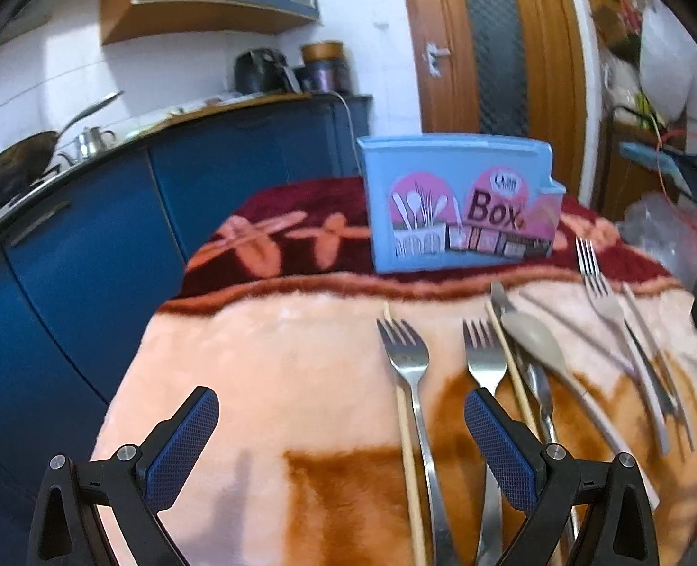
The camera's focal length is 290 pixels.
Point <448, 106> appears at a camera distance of 115.0 cm.
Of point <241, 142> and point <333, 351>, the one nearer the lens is point <333, 351>.
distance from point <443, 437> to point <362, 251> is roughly 19.1 cm
